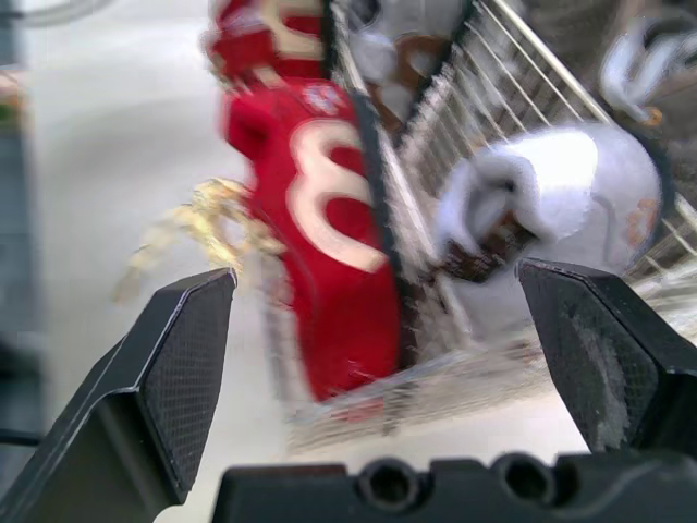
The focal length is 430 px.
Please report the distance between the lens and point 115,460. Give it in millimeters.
59

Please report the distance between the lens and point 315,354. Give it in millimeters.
186

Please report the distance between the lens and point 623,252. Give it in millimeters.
134

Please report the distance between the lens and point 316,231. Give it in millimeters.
174

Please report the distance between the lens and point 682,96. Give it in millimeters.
139

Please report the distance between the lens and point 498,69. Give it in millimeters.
238

